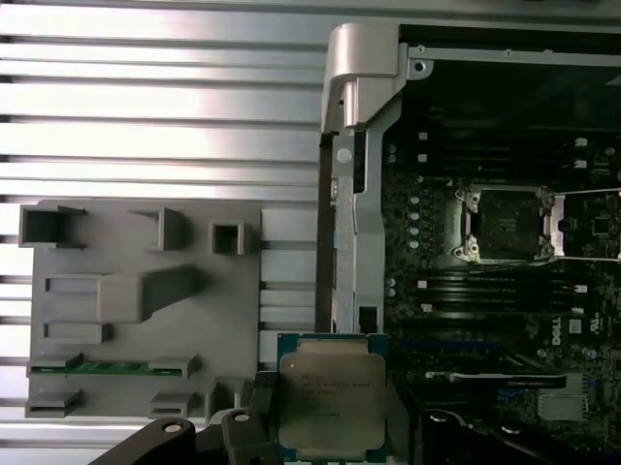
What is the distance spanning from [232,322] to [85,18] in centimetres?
33.7

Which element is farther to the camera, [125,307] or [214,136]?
[214,136]

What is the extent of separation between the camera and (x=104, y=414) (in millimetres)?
367

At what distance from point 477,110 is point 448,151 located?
0.048m

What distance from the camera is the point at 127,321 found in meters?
0.232

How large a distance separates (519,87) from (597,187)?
0.573 ft

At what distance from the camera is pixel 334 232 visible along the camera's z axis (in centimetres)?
36.3

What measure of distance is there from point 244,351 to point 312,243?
124 millimetres

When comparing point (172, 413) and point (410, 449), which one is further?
point (172, 413)

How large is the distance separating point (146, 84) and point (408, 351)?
35.9 centimetres

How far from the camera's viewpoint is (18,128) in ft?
1.245

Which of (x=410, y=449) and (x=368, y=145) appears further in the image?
(x=368, y=145)

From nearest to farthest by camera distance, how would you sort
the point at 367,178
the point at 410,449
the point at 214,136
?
the point at 410,449 → the point at 367,178 → the point at 214,136

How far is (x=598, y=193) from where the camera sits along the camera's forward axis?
0.365 meters

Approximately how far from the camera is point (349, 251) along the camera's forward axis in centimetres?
23.0

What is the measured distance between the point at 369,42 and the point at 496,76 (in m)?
0.089

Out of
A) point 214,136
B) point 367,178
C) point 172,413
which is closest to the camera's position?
point 367,178

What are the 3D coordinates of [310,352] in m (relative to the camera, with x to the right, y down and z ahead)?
(0.001, 0.046, 0.153)

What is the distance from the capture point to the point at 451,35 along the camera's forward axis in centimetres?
21.3

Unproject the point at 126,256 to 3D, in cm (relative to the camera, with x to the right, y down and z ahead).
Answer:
(-17.6, 1.9, 37.2)

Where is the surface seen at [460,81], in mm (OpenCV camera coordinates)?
(101, -103, 254)

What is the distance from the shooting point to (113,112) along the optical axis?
38.1cm

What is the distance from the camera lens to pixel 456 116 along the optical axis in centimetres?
34.2
